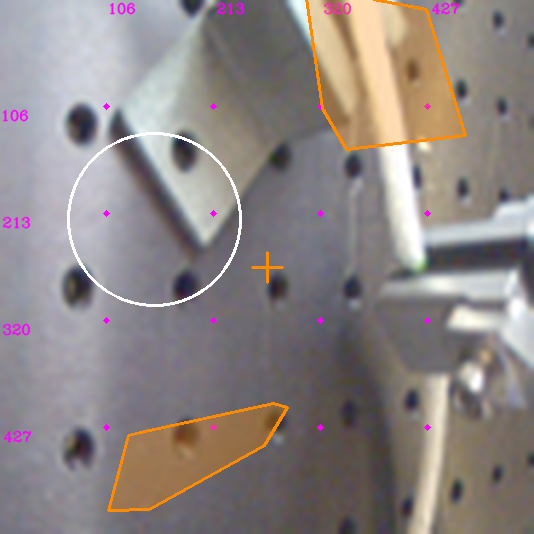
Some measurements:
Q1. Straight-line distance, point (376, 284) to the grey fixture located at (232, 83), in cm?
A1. approximately 6.0 cm

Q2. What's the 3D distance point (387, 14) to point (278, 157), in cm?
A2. approximately 3.9 cm

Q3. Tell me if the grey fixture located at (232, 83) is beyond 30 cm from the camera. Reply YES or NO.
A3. NO

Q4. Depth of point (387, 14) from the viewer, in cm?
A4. approximately 13.7 cm

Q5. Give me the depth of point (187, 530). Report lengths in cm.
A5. approximately 13.4 cm

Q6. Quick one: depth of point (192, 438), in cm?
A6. approximately 13.8 cm

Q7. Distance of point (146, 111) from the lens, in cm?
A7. approximately 12.6 cm

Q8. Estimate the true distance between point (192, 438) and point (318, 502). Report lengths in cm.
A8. approximately 4.0 cm

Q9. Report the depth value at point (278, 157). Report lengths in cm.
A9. approximately 15.4 cm

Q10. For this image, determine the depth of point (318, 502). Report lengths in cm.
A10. approximately 15.7 cm

